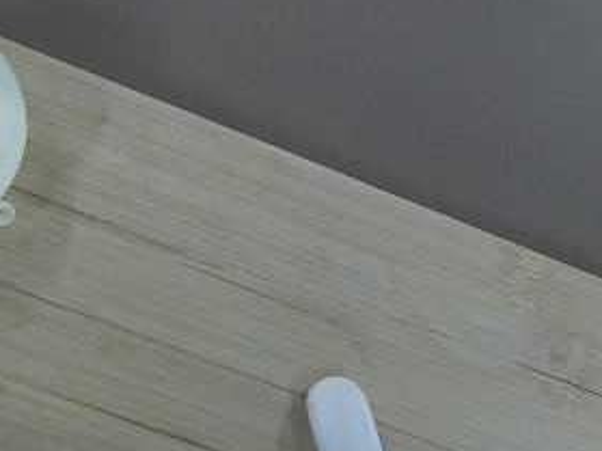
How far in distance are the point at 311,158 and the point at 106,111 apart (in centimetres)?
6.3

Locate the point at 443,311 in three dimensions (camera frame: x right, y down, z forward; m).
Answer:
(0.043, 0.026, 0.303)

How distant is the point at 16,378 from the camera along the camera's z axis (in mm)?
280

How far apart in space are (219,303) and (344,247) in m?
0.040

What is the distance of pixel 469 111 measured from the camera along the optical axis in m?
0.316

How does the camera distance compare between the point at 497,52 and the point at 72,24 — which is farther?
the point at 497,52

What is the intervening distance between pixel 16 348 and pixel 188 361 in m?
0.047

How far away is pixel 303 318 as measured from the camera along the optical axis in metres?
0.295

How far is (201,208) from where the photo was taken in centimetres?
29.1

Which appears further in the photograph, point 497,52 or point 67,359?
point 497,52

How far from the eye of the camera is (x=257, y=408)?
0.957ft

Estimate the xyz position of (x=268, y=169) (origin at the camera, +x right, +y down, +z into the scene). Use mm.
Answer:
(-9, -17, 295)

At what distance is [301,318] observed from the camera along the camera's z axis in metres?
0.295

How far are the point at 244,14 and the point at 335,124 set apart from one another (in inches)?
1.73

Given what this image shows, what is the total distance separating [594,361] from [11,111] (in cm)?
18.6

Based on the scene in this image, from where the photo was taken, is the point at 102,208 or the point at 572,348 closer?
the point at 102,208

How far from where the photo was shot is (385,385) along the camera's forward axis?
0.979 ft

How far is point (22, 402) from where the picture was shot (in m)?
0.280

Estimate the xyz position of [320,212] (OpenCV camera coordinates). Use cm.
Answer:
(0.6, -0.4, 29.7)

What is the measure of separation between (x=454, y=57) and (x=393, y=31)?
2.1 cm

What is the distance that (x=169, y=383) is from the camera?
287 mm
